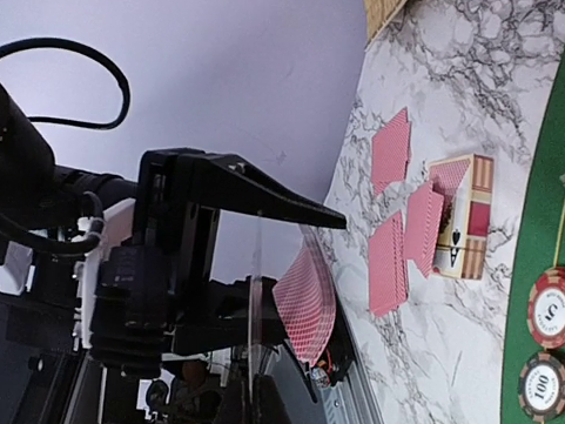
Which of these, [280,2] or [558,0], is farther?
[280,2]

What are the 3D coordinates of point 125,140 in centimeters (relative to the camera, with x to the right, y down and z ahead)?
(-25.7, -11.6, 61.9)

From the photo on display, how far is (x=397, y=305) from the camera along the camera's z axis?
38.4cm

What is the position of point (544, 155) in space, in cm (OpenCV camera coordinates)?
(16.8, -3.3, 22.0)

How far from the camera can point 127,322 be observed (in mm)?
111

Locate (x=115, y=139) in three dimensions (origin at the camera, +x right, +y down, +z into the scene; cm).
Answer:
(-27.2, -11.8, 61.6)

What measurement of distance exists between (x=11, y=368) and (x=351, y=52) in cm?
509.6

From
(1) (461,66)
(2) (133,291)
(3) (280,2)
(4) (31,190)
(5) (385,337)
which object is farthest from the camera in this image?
(3) (280,2)

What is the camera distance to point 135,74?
56.9 cm

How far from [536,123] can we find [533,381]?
0.161 meters

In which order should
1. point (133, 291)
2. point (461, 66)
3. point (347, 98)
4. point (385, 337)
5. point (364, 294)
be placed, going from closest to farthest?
1. point (133, 291)
2. point (461, 66)
3. point (385, 337)
4. point (364, 294)
5. point (347, 98)

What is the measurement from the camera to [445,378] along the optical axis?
288mm

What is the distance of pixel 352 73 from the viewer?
0.609m

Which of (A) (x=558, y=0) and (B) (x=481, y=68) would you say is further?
(B) (x=481, y=68)

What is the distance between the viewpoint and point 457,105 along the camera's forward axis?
0.326m

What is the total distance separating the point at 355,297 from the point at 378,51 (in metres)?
0.326

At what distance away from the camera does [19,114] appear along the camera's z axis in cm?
15.6

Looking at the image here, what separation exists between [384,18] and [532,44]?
0.225m

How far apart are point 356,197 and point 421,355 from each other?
26.0cm

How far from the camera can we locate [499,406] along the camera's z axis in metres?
0.220

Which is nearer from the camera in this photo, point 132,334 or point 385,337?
point 132,334

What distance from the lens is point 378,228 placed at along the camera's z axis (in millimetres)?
457

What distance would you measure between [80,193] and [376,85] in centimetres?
42.2
